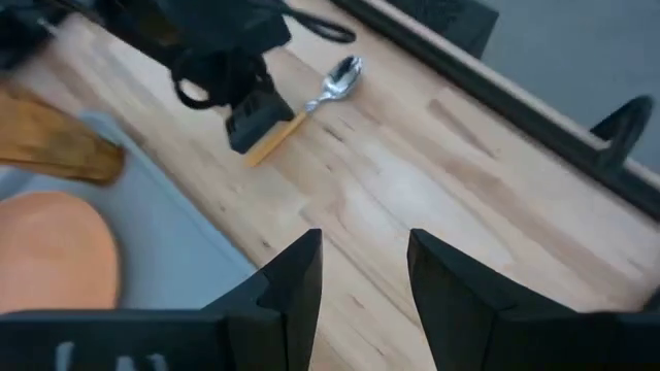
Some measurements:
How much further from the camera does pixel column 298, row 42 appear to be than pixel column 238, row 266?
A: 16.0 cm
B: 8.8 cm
B: 8.8 cm
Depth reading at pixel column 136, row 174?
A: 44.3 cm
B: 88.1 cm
A: 44.3 cm
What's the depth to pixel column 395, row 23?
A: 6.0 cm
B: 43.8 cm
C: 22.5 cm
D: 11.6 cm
B: 43.8 cm
